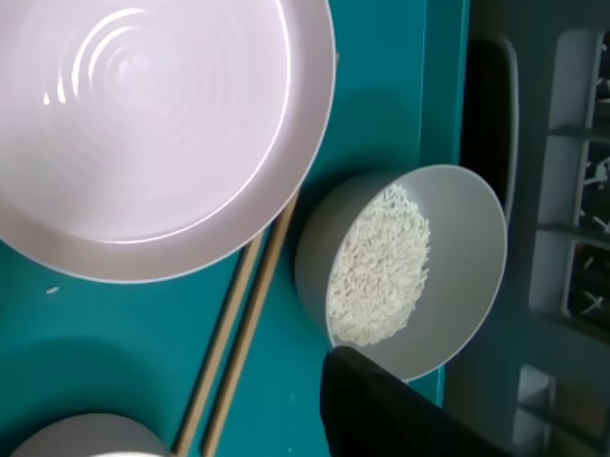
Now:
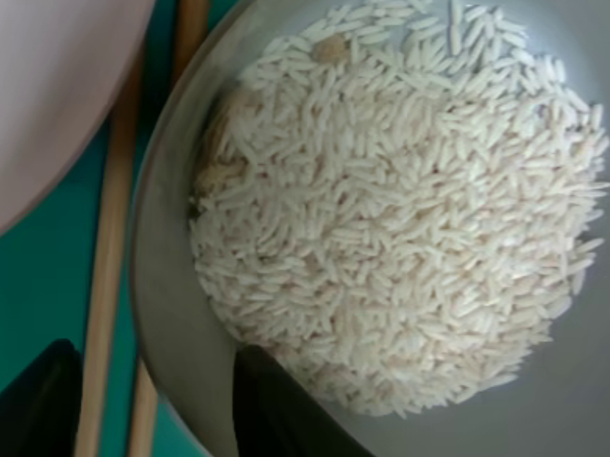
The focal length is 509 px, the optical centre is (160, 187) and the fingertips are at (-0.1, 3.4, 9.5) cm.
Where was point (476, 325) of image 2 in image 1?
[395, 304]
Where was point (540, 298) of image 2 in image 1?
[412, 292]
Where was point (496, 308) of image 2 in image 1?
[400, 297]
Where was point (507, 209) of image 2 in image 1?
[403, 258]
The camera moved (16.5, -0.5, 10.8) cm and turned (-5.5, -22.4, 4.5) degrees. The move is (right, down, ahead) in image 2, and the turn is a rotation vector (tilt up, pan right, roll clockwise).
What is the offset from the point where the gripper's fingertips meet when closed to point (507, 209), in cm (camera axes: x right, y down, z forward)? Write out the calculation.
Same point in image 1: (403, 258)
Lens distortion: small
With the camera's turn undone = (403, 258) rotated by (5.5, 22.4, -4.5) degrees = (725, 189)
Parallax in x = 725 - 507 = 218 px
Pixels from centre = 725 - 160 = 565 px
Depth = (focal length * move right - pixels from centre * move ahead) / parallax = (509 * 16.5 - 565 * 10.8) / 218 = (8398.5 - 6102) / 218 = 2296.5 / 218 = 10.5 cm
Right of the camera = (x - centre x) * depth / focal length = (507 - 160) * 10.5 / 509 = 7.2 cm
Down from the camera = (y - centre y) * depth / focal length = (209 - 187) * 10.5 / 509 = 0.5 cm
From the fingertips = (right, down, depth) - fingertips = (7.2, 0.5, 10.5) - (-0.1, 3.4, 9.5) = (7.3, -2.9, 1.0) cm
Between the fingers? no
